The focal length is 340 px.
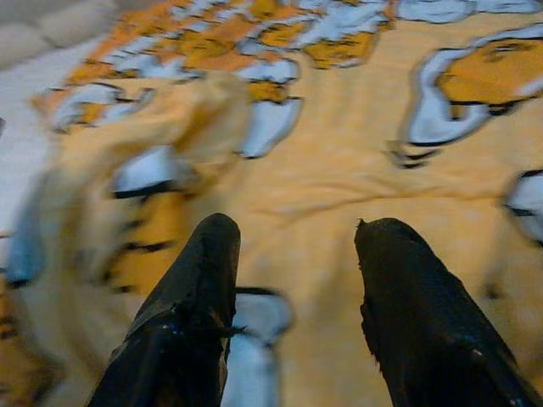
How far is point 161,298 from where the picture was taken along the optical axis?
67 millimetres

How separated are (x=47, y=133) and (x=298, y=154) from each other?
0.530m

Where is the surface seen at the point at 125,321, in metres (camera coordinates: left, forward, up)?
(0.119, 0.282, -0.098)

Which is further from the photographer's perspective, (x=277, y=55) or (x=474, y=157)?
(x=277, y=55)

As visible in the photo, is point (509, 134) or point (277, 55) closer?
point (509, 134)

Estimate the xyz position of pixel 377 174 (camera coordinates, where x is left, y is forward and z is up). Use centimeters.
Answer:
(-9.6, 30.9, 2.5)

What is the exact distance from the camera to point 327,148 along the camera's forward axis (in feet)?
1.153

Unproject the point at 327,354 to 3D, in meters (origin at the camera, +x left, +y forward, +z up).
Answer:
(-0.045, 0.269, -0.120)

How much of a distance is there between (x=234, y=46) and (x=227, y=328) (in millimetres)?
693

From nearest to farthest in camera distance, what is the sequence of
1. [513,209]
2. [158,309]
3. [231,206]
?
[158,309] < [513,209] < [231,206]

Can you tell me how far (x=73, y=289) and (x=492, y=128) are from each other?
0.389 metres

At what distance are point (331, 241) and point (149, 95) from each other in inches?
14.23

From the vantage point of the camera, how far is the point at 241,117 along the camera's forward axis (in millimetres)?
427

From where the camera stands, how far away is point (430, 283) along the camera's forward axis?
69 mm

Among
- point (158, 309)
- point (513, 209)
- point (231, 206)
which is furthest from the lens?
point (231, 206)

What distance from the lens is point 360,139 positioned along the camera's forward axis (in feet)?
1.142

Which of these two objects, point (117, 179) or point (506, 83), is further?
point (506, 83)

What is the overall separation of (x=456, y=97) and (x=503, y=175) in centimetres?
11.8

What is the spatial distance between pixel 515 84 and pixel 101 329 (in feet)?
1.471

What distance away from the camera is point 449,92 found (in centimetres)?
36.2

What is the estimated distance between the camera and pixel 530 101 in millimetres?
320

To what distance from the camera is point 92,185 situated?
292 mm

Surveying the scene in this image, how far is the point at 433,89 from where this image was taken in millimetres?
374
